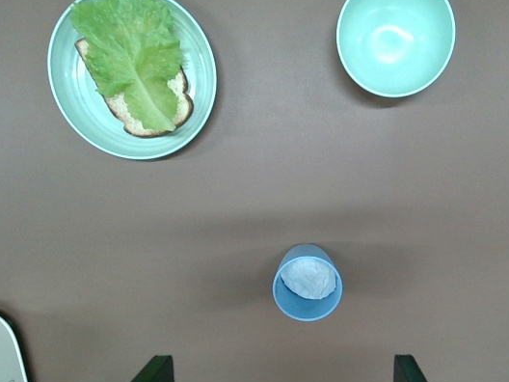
Which sideways direction is toward the green plate @ (200, 102) for the gripper, left or right?
(a) left
(b) right
=> (a) left
Which vertical direction, in this photo, should the gripper move to put distance between itself and the green plate @ (200, 102)?
(a) down
(b) up
=> (a) down
Using the mint-green bowl @ (394, 38) as the anchor, say whether the green plate @ (200, 102) is right or left of it in the image.
(a) right
(b) left
=> (b) left
Which way across the photo must the mint-green bowl @ (394, 38) be dragged so that it reaches the grey-blue cup? Select right or left.
(a) right
(b) left
=> (b) left
Should the gripper move up or down in the image if it needs to get away from the mint-green bowl @ (394, 38)?
(a) down
(b) up
=> (a) down
In the image, to move the mint-green bowl @ (394, 38) to the grey-blue cup, is the direction down or up?
(a) down
(b) up
=> (a) down
